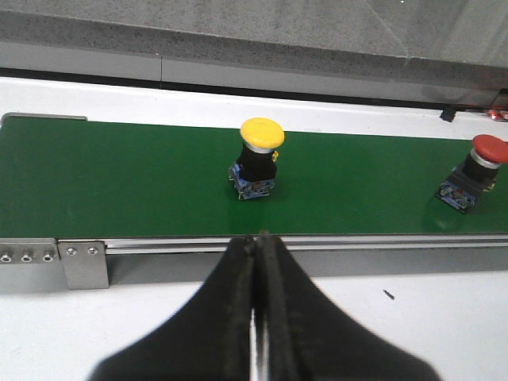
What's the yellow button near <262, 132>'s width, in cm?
3.7 centimeters
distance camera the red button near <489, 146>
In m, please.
0.378 meters
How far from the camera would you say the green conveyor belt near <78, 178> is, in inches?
13.6 inches
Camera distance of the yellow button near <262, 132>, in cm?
32.9 centimeters
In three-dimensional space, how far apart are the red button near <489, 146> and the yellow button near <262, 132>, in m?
0.225 meters
